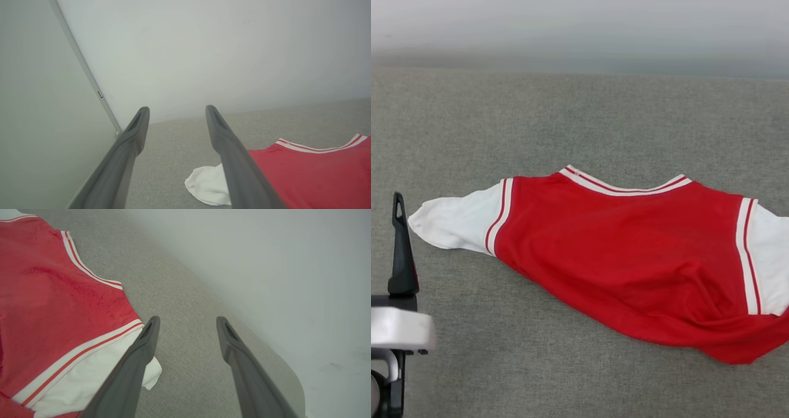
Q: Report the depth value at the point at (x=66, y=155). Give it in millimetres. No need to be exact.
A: 485 mm
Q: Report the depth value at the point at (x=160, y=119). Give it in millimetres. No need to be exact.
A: 696 mm
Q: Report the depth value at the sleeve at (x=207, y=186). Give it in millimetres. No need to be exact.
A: 246 mm
